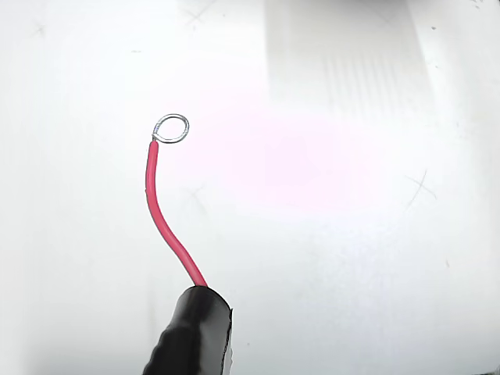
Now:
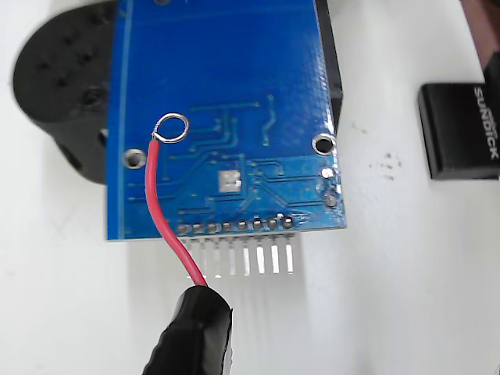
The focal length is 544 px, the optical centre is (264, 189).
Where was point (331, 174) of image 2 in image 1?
out of view
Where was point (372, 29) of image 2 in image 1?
out of view
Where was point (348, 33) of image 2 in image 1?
out of view
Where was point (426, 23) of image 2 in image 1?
out of view
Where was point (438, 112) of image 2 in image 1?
out of view
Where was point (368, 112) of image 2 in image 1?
out of view
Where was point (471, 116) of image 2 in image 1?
out of view
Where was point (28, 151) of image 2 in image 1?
out of view
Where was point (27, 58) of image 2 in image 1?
out of view
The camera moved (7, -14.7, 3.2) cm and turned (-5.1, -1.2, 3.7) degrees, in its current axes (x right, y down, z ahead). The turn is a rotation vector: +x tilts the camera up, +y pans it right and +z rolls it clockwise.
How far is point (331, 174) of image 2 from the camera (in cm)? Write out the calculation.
Same point in image 1: out of view, so can't triangulate
Depth ≈ 19.5 cm
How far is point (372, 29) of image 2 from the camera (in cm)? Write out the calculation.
Same point in image 1: out of view, so can't triangulate
Depth ≈ 30.6 cm
